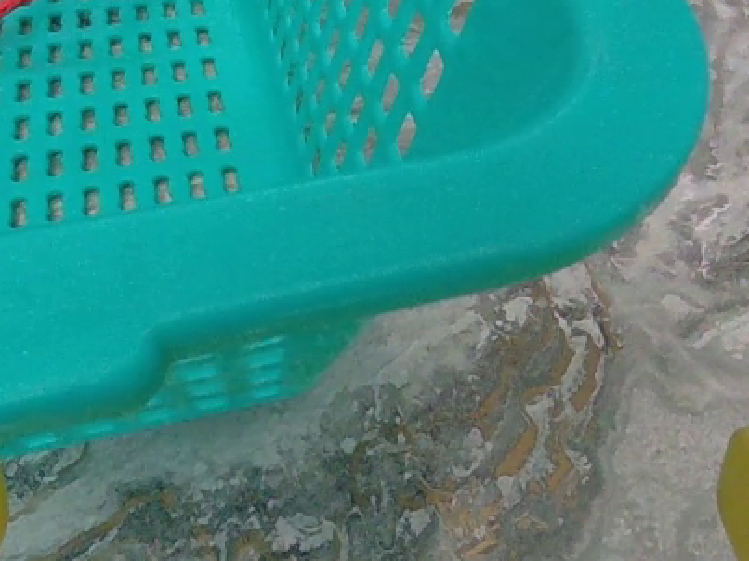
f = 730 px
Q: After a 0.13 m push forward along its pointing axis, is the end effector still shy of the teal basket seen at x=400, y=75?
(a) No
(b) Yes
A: a
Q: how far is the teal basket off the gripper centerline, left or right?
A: Right by 0.007 m
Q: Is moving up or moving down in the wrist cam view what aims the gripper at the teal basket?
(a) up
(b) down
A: a
